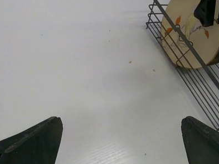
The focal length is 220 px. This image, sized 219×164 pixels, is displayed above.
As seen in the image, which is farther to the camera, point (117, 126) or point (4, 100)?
point (117, 126)

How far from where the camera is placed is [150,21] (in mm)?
671

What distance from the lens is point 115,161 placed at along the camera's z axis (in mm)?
397

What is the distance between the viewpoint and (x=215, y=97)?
0.577 metres

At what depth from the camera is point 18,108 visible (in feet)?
1.331

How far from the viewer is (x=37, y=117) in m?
0.406

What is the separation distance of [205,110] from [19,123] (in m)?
0.432

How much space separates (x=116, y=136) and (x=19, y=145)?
34.6cm

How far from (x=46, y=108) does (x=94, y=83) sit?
118 mm

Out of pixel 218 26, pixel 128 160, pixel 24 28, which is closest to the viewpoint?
pixel 128 160

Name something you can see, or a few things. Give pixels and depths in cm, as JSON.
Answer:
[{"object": "rack", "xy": [218, 98], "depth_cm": 57.9}]

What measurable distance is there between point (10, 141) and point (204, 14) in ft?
1.412

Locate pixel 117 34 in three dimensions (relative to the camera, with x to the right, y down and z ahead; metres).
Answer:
(0.024, -0.131, 0.610)

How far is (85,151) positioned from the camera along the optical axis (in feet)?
1.290

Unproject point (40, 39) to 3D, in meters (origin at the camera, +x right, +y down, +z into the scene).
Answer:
(-0.155, -0.095, 0.516)

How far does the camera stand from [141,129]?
1.487 feet

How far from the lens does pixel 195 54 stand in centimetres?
49.5

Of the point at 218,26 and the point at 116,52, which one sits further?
the point at 116,52
